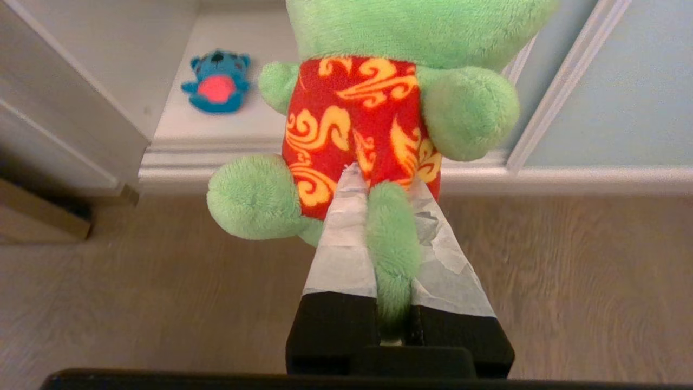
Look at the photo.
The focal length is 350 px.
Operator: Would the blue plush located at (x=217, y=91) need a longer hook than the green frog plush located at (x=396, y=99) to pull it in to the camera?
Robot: yes
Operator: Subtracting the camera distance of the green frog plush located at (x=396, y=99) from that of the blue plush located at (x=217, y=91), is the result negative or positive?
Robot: positive
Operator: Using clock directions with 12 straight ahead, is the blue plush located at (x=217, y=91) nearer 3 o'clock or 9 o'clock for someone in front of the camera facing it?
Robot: 3 o'clock
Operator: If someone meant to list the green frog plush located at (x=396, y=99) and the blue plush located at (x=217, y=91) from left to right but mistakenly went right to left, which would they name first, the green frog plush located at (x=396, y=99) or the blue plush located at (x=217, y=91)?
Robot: the green frog plush
